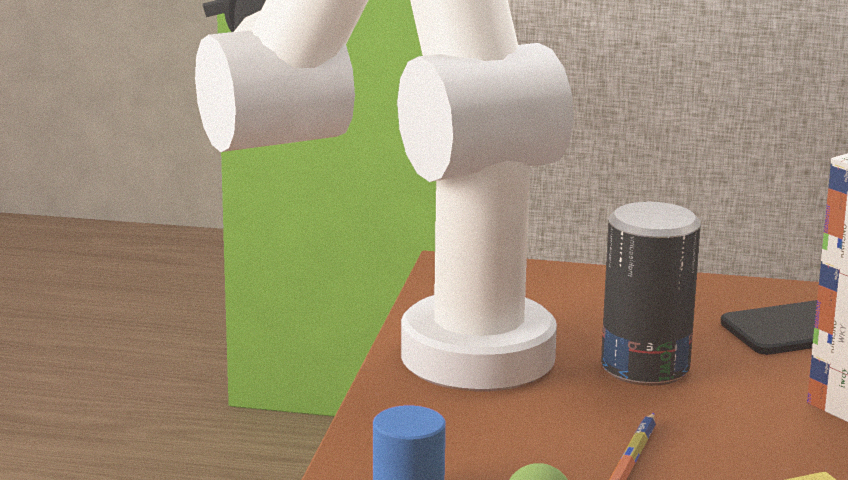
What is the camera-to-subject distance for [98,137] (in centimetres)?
370.9

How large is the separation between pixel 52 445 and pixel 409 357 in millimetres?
1634

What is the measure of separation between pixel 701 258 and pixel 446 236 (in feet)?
1.461

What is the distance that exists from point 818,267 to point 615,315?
41.1 centimetres

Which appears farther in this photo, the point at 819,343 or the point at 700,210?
the point at 700,210

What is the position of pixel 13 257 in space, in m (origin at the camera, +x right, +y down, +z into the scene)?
(-0.827, 0.035, 3.564)

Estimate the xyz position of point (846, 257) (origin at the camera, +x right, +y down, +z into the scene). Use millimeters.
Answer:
(289, 12, 1208)

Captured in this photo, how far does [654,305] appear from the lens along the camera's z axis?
4.145 ft

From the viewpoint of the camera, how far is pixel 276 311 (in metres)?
2.862

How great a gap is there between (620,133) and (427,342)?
1.370 feet

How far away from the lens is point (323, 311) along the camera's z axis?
2.847 m

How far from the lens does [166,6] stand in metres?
3.582

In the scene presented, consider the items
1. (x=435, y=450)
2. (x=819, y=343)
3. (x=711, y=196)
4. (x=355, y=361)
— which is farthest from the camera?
(x=355, y=361)

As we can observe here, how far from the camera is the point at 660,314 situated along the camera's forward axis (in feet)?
4.154

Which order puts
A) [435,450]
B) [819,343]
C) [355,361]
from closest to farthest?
1. [435,450]
2. [819,343]
3. [355,361]

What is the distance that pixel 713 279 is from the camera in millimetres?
1486

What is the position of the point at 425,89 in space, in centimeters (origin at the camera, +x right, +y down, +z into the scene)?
(0.1, -10.5, 123.1)

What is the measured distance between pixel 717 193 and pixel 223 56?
1.752 ft

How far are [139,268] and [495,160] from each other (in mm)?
2367

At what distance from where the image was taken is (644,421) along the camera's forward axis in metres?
1.215

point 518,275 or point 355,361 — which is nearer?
point 518,275

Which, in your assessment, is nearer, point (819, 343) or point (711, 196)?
point (819, 343)

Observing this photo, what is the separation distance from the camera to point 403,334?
1306 millimetres
